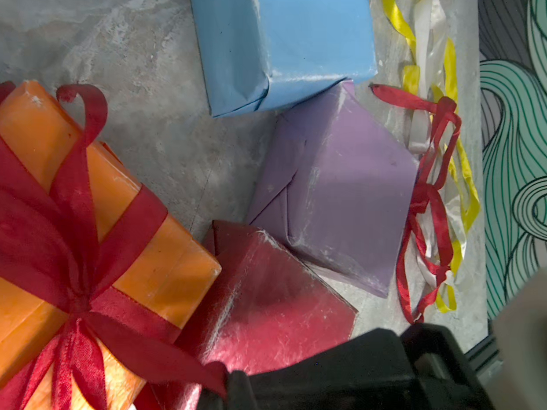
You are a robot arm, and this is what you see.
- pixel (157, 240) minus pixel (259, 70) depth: -55 mm.
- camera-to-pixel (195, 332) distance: 185 mm.
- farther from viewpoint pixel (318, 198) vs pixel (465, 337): Pixel (465, 337).
